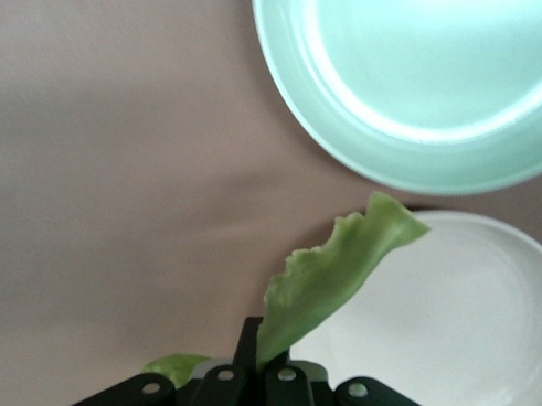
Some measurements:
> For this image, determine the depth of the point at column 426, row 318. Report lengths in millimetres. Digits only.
274
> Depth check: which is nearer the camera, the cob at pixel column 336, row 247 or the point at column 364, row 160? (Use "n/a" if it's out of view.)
n/a
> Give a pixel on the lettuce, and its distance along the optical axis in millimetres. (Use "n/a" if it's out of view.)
column 323, row 276, 133 mm
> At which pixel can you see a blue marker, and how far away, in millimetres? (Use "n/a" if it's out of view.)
n/a
